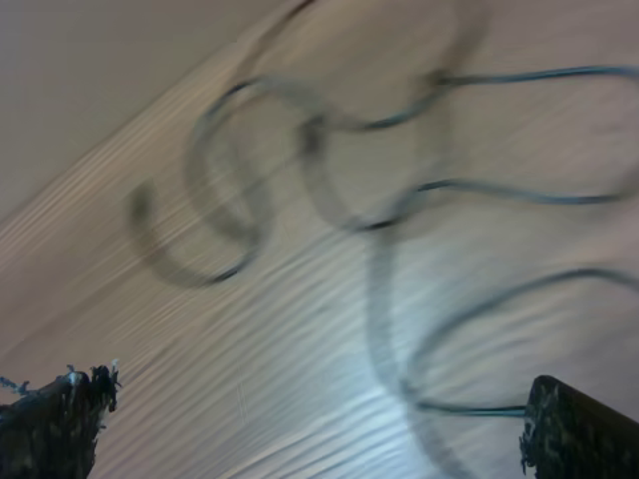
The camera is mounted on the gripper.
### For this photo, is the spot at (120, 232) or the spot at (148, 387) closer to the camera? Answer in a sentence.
That would be the spot at (148, 387).

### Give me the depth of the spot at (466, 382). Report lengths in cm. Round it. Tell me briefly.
Around 30 centimeters.

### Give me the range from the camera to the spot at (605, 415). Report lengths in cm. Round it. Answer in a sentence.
The camera is 7 centimeters from the spot at (605, 415).

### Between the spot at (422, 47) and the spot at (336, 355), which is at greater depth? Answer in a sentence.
The spot at (422, 47) is more distant.

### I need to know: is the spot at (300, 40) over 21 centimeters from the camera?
yes

